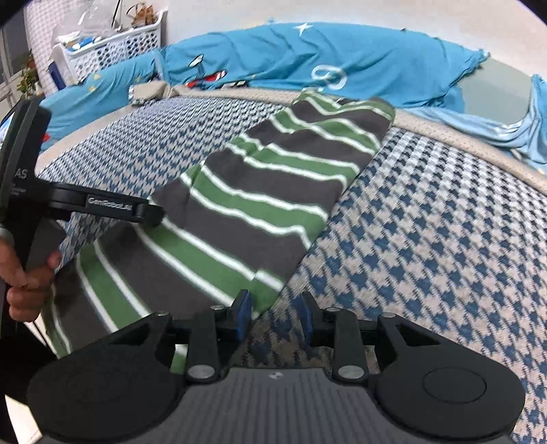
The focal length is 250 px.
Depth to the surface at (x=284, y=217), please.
224 mm
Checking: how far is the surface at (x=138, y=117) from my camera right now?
527 mm
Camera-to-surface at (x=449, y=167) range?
264 mm
